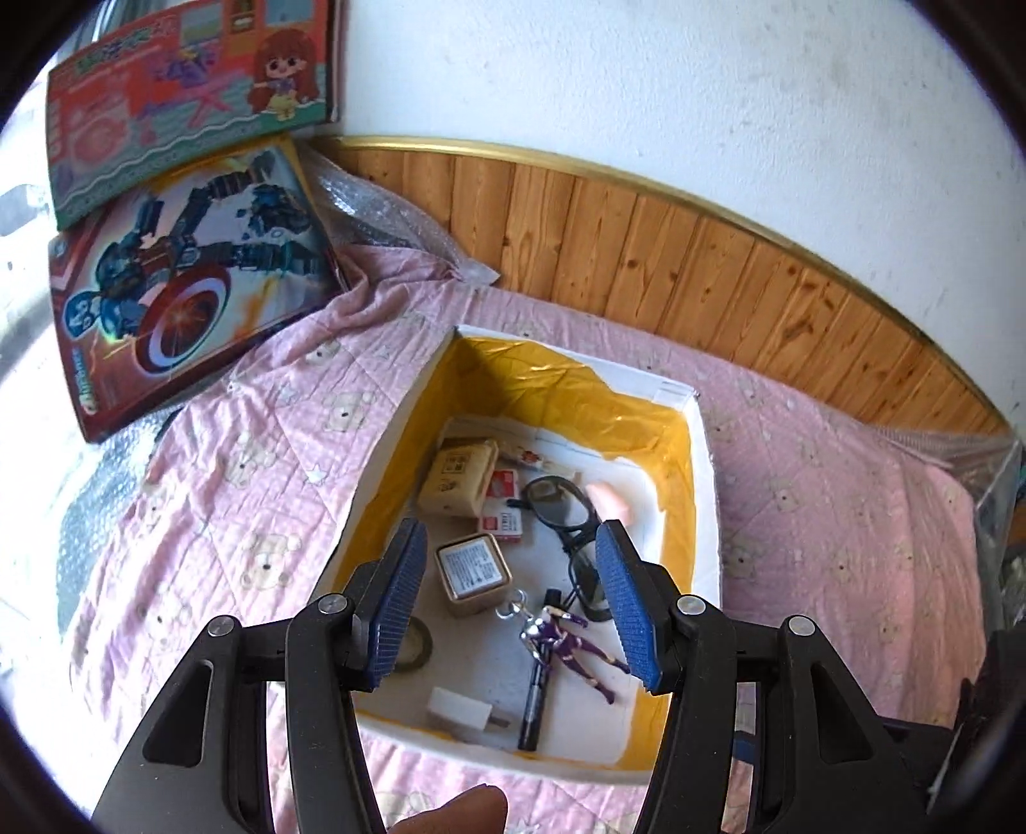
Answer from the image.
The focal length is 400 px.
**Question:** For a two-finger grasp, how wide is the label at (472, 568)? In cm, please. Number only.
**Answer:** 3.7

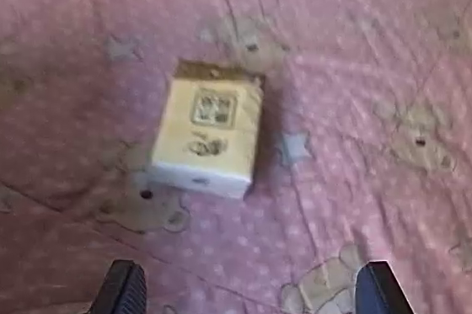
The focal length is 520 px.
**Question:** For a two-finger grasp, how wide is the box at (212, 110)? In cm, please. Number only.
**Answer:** 5.3

